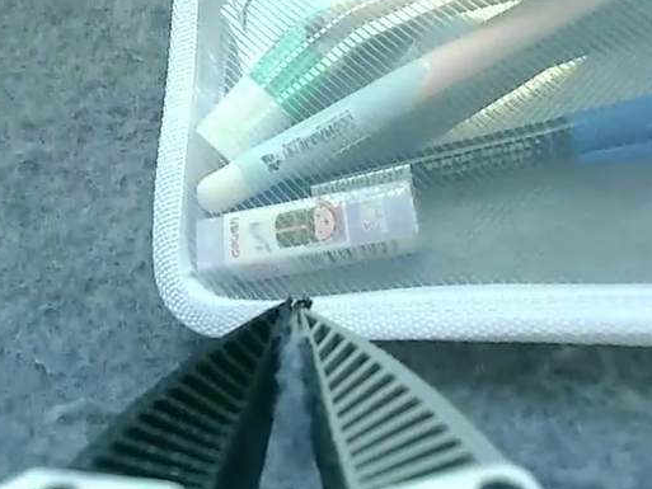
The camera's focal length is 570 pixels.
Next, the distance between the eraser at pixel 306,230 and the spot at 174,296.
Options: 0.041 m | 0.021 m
0.041 m
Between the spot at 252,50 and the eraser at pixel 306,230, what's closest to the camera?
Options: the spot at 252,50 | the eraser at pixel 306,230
the eraser at pixel 306,230
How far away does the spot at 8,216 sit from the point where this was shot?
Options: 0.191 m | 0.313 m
0.191 m
